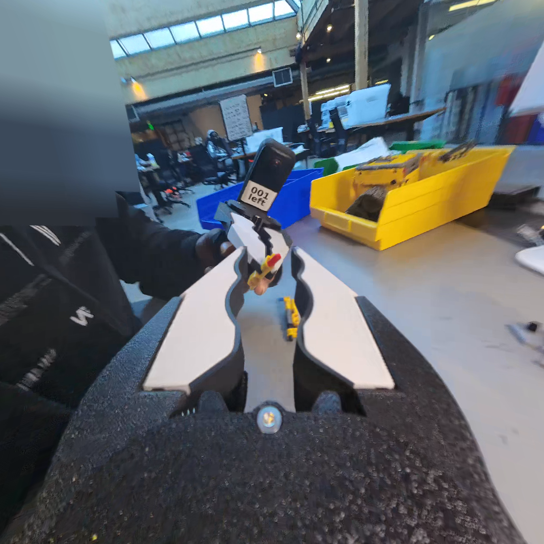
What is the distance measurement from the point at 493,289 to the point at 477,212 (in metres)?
0.252

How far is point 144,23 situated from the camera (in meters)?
3.635

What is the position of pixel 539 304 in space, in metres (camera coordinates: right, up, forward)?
(0.281, -0.034, 0.239)

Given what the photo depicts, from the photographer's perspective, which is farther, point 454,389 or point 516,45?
point 516,45

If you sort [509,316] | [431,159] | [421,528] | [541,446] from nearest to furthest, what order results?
[421,528] < [541,446] < [509,316] < [431,159]

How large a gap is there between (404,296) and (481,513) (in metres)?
0.279

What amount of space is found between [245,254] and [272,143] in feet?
0.607

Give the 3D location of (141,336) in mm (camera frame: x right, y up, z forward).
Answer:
(-43, -21, 76)

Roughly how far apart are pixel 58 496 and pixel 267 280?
0.169 metres

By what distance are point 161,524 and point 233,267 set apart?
0.086 metres

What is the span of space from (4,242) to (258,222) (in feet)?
0.784

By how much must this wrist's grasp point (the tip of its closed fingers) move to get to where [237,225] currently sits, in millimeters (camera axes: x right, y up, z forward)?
(-31, 28, 56)

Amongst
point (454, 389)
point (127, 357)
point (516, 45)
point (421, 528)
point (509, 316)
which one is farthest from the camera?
point (516, 45)

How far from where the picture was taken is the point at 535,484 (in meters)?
0.135

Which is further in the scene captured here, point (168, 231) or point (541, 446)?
point (168, 231)

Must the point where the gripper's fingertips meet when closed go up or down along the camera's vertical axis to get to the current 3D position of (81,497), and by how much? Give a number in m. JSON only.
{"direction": "down", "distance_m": 0.055}

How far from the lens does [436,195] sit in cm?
37.3

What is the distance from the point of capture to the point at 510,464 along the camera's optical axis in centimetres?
14.4

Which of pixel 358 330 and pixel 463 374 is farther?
pixel 463 374

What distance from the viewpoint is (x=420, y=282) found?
0.997 feet

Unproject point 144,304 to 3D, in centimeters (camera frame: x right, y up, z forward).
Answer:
(-21.9, -5.6, 39.2)

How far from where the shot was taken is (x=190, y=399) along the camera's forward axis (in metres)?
0.063

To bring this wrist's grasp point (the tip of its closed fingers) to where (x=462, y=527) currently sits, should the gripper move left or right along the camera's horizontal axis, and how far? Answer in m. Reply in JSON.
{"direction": "right", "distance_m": 0.032}

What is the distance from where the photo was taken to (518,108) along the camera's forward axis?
284 mm

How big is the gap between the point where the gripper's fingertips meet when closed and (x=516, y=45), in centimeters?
563.6

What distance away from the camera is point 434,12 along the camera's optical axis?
4.250 m

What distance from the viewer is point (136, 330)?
31.2cm
